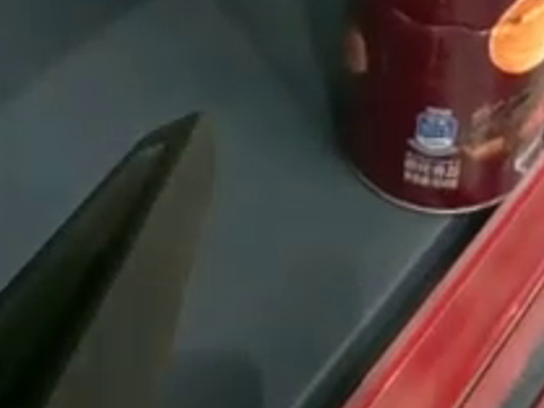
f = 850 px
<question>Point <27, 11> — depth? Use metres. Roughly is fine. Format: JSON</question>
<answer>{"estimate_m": 0.32}</answer>
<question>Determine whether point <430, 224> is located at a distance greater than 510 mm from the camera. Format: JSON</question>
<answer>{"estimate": false}</answer>
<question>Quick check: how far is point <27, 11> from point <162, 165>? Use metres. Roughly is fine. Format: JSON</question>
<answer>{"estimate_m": 0.22}</answer>
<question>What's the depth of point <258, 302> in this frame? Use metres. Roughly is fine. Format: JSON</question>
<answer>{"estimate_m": 0.25}</answer>
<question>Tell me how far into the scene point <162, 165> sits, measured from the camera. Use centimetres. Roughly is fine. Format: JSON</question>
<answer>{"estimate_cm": 12}</answer>
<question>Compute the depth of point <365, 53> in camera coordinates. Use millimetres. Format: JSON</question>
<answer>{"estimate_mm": 226}</answer>
